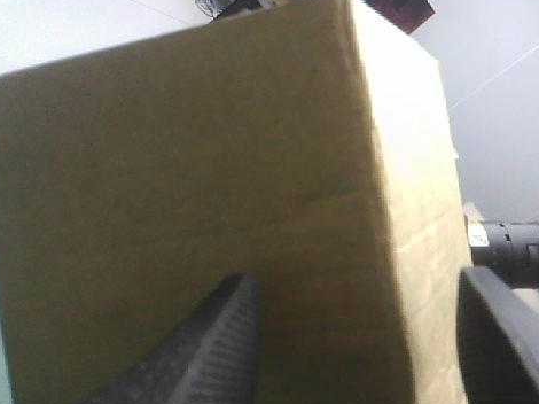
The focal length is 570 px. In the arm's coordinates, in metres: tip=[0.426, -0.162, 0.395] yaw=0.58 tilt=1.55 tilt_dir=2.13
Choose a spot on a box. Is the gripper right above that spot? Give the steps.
Box: pixel (268, 144)
Spot straight below the gripper: (359, 310)
Offset right in the image ≈ -0.038 m
Offset up in the image ≈ 0.009 m
Image right, in the arm's axes = (cos(yaw), sin(yaw)) = (cos(0.58), sin(0.58)) = (0.836, 0.548)
Image up, in the arm's axes = (-sin(yaw), cos(yaw)) = (-0.548, 0.836)
Move = offset right × image right + offset up × image up = -0.038 × (0.836, 0.548) + 0.009 × (-0.548, 0.836) = (-0.037, -0.013) m
Target = tip + move = (0.426, -0.162) + (-0.037, -0.013) = (0.389, -0.175) m
Length of the move = √((-0.037)² + (-0.013)²) = 0.039 m
Lined up (within 0.02 m)? 0.039 ≥ 0.02, so no
